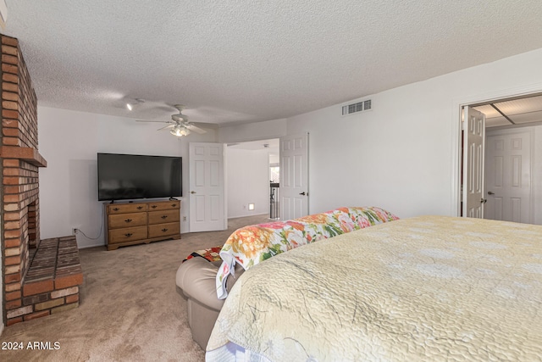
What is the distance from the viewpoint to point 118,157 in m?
4.48

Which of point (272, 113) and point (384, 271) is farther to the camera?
point (272, 113)

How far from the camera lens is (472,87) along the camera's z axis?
268cm

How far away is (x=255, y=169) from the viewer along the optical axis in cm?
833

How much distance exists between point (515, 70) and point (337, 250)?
2.71 metres

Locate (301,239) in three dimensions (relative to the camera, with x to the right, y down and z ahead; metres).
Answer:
(0.17, 0.33, 1.48)

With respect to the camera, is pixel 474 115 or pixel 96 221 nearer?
pixel 474 115

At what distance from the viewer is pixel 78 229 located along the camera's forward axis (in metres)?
4.37

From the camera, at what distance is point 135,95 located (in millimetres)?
3453

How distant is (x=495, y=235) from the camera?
4.86 ft

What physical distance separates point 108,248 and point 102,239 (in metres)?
0.54

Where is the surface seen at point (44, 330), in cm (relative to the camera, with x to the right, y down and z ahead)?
(-171, 112, 195)

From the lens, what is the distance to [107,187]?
4.36 meters

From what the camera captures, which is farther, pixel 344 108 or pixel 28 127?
pixel 344 108

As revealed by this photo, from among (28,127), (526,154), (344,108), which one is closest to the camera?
(28,127)

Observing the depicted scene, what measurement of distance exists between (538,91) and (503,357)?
2.92 metres

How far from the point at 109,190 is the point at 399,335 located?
4849mm

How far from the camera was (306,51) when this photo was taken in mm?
2283

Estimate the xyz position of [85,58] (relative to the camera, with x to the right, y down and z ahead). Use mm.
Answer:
(-1706, -1127, 2369)

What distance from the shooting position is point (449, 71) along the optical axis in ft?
9.10

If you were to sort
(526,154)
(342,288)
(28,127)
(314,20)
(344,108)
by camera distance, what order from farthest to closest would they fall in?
(526,154)
(344,108)
(28,127)
(314,20)
(342,288)

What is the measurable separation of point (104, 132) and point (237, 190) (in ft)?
13.0

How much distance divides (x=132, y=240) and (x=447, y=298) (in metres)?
4.71
